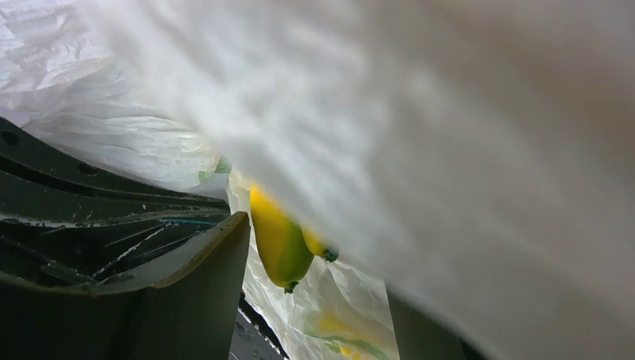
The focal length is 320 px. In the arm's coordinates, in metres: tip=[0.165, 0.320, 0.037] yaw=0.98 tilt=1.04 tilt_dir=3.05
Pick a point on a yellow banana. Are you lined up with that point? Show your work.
Yellow banana: pixel (285, 254)
Spot straight below the gripper: (313, 218)
Gap right in the image ≈ 0.007 m (measured in the arm's xy plane; from this camera angle, the point appears left of the landing spot)
Gap up in the image ≈ -0.011 m
Image right, in the arm's axes = (cos(yaw), sin(yaw)) = (cos(0.98), sin(0.98)) = (0.557, 0.830)
Image up, in the arm's axes = (-sin(yaw), cos(yaw)) = (-0.830, 0.557)
Move = gap right × image right + gap up × image up = 0.007 × (0.557, 0.830) + (-0.011) × (-0.830, 0.557) = (0.013, 0.000) m
Goal = tip + move = (0.165, 0.320) + (0.013, 0.000) = (0.178, 0.320) m
Distance to move = √(0.013² + 0.000²) = 0.013 m
Lined up (within 0.02 m)? 0.013 < 0.02, so yes
